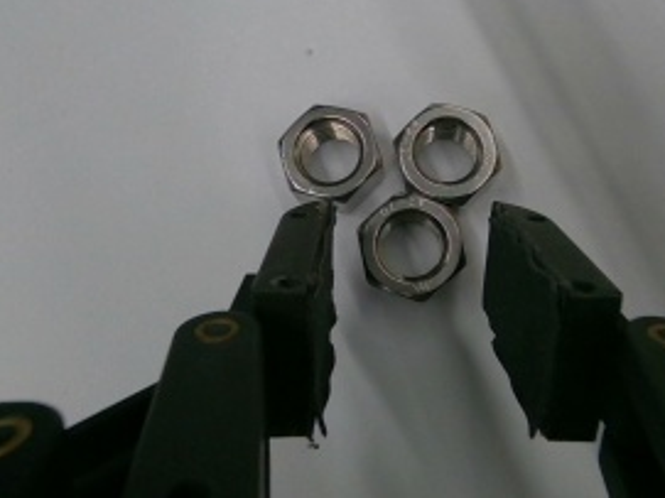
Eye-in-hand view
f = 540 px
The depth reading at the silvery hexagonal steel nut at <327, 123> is 0.12 m.
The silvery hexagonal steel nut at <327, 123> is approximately 0.02 m in width.
